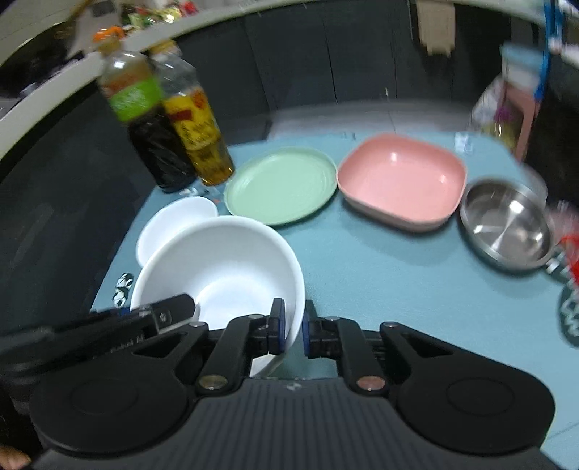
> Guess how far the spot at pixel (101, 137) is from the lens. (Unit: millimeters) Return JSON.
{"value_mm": 407}
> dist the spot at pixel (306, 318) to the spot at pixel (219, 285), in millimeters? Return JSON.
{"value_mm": 86}
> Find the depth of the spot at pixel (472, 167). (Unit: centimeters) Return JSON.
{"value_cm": 30.1}
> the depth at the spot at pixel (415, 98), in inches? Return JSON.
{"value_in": 49.3}
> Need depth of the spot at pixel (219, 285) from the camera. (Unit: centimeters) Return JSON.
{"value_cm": 18.0}
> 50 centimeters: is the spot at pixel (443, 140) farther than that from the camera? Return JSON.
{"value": false}
